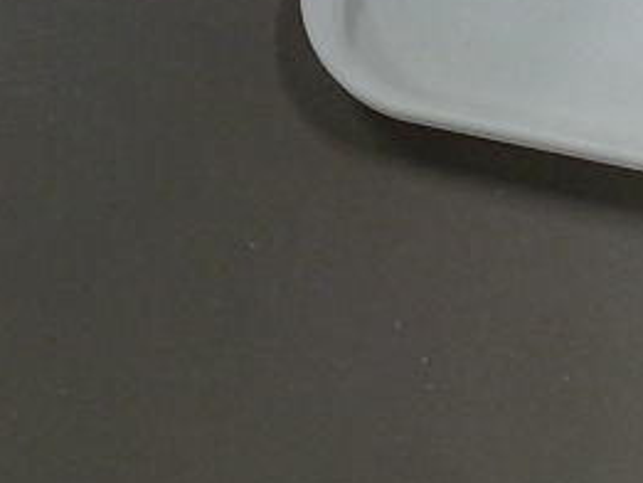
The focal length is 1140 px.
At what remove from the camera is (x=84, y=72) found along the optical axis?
1.007ft

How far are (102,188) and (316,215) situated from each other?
0.056 m

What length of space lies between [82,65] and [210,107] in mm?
36

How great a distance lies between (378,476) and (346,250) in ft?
0.188

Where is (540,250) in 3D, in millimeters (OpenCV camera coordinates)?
(55, 2, 283)

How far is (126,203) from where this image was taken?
297 mm

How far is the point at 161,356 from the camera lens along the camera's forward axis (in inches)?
11.28

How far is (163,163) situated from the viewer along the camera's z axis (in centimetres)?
29.9

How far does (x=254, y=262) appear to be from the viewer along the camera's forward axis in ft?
0.951

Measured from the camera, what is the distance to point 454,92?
294 mm

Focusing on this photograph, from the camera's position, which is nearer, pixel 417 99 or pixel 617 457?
pixel 617 457

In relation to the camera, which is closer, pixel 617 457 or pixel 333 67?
pixel 617 457

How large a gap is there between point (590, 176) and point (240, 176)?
89 mm

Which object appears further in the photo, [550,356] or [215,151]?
[215,151]

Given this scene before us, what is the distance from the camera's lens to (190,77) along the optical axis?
11.96 inches

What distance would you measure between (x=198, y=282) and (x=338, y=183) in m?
0.044

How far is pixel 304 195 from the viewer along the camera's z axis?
29.3 centimetres

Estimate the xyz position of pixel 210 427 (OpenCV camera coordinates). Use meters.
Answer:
(-0.027, 0.046, 0.281)

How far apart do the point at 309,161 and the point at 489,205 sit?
4.7 centimetres

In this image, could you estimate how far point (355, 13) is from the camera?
30.1 centimetres

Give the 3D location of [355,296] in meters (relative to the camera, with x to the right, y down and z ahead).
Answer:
(0.009, 0.014, 0.285)
